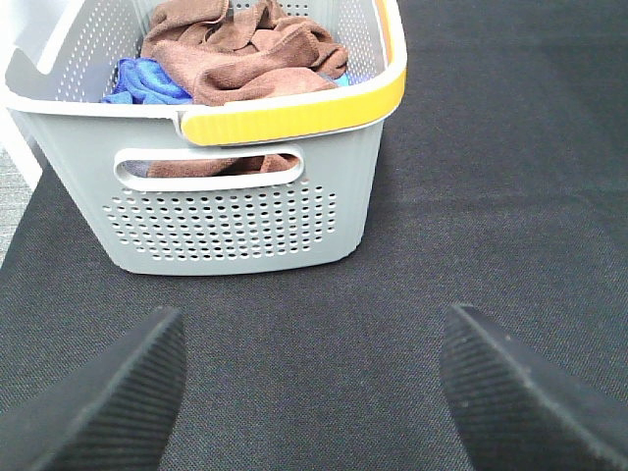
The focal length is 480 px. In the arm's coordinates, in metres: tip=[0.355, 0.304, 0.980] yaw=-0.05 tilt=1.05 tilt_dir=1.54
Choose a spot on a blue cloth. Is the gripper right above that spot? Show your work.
Blue cloth: pixel (143, 80)
Where the gripper would land: below the picture
Error right in the picture ≈ -0.168 m
Error up in the picture ≈ 0.357 m
Picture right, in the arm's axes = (cos(yaw), sin(yaw)) = (cos(-0.05), sin(-0.05)) = (0.999, -0.050)
Picture up, in the arm's axes = (-sin(yaw), cos(yaw)) = (0.050, 0.999)
Move = error right × picture right + error up × picture up = -0.168 × (0.999, -0.050) + 0.357 × (0.050, 0.999) = (-0.150, 0.365) m
Goal = tip + move = (0.355, 0.304) + (-0.150, 0.365) = (0.205, 0.669) m
Distance to move = √((-0.150)² + 0.365²) = 0.395 m
Lined up (within 0.02 m)? 0.395 ≥ 0.02, so no
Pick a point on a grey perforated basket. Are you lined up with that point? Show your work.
Grey perforated basket: pixel (227, 212)
Where the gripper would land: below the picture
Error right in the picture ≈ -0.062 m
Error up in the picture ≈ 0.170 m
Picture right, in the arm's axes = (cos(yaw), sin(yaw)) = (cos(-0.05), sin(-0.05)) = (0.999, -0.050)
Picture up, in the arm's axes = (-sin(yaw), cos(yaw)) = (0.050, 0.999)
Move = error right × picture right + error up × picture up = -0.062 × (0.999, -0.050) + 0.170 × (0.050, 0.999) = (-0.053, 0.173) m
Goal = tip + move = (0.355, 0.304) + (-0.053, 0.173) = (0.302, 0.477) m
Distance to move = √((-0.053)² + 0.173²) = 0.181 m
Lined up (within 0.02 m)? 0.181 ≥ 0.02, so no
